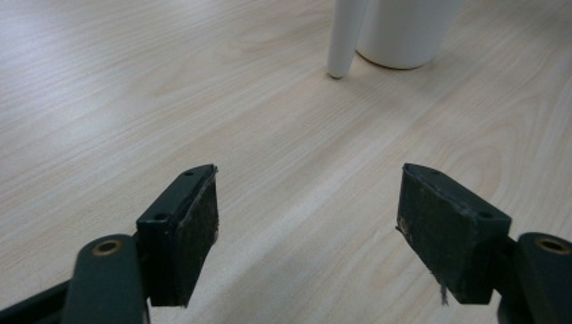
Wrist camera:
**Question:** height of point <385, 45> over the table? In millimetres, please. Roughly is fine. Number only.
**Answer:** 20

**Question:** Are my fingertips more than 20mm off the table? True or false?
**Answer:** true

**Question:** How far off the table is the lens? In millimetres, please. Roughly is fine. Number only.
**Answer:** 136

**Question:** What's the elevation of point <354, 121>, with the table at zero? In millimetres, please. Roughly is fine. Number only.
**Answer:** 0

